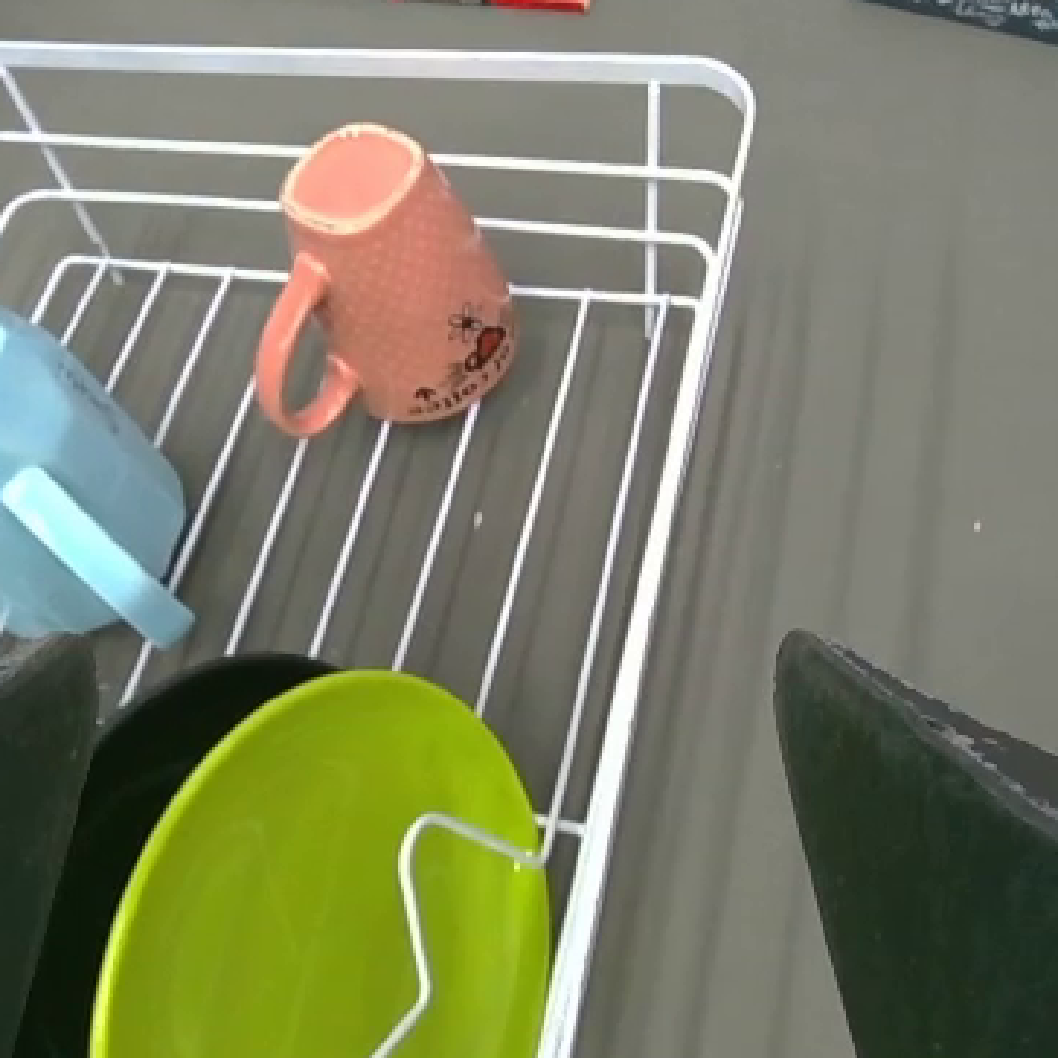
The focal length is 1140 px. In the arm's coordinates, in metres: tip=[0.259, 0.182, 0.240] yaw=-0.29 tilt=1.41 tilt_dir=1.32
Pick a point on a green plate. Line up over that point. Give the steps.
Green plate: at (260, 972)
Spot straight below the gripper: (599, 942)
Gap right in the picture ~ -0.068 m
Gap up in the picture ~ -0.021 m
Picture right, in the arm's axes = (cos(yaw), sin(yaw)) = (cos(-0.29), sin(-0.29)) = (0.958, -0.286)
Picture up, in the arm's axes = (-sin(yaw), cos(yaw)) = (0.286, 0.958)
Move = gap right * picture right + gap up * picture up = -0.068 * (0.958, -0.286) + (-0.021) * (0.286, 0.958) = (-0.071, -0.001) m
Goal = tip + move = (0.259, 0.182) + (-0.071, -0.001) = (0.188, 0.181) m
Distance to move = sqrt((-0.071)**2 + (-0.001)**2) = 0.071 m
Lined up before moving (within 0.02 m)? 0.071 >= 0.02, so no
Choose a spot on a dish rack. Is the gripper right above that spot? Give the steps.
Dish rack: at (143, 265)
Spot straight below the gripper: (599, 942)
Gap right in the picture ~ -0.179 m
Gap up in the picture ~ 0.277 m
Picture right, in the arm's axes = (cos(yaw), sin(yaw)) = (cos(-0.29), sin(-0.29)) = (0.958, -0.286)
Picture up, in the arm's axes = (-sin(yaw), cos(yaw)) = (0.286, 0.958)
Move = gap right * picture right + gap up * picture up = -0.179 * (0.958, -0.286) + 0.277 * (0.286, 0.958) = (-0.092, 0.317) m
Goal = tip + move = (0.259, 0.182) + (-0.092, 0.317) = (0.167, 0.499) m
Distance to move = sqrt((-0.092)**2 + 0.317**2) = 0.330 m
Lined up (within 0.02 m)? 0.330 >= 0.02, so no
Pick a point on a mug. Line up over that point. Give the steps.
Mug: at (399, 280)
Spot straight below the gripper: (599, 942)
Gap right in the picture ~ -0.043 m
Gap up in the picture ~ 0.181 m
Picture right, in the arm's axes = (cos(yaw), sin(yaw)) = (cos(-0.29), sin(-0.29)) = (0.958, -0.286)
Picture up, in the arm's axes = (-sin(yaw), cos(yaw)) = (0.286, 0.958)
Move = gap right * picture right + gap up * picture up = -0.043 * (0.958, -0.286) + 0.181 * (0.286, 0.958) = (0.011, 0.186) m
Goal = tip + move = (0.259, 0.182) + (0.011, 0.186) = (0.270, 0.368) m
Distance to move = sqrt(0.011**2 + 0.186**2) = 0.186 m
Lined up before moving (within 0.02 m)? 0.186 >= 0.02, so no
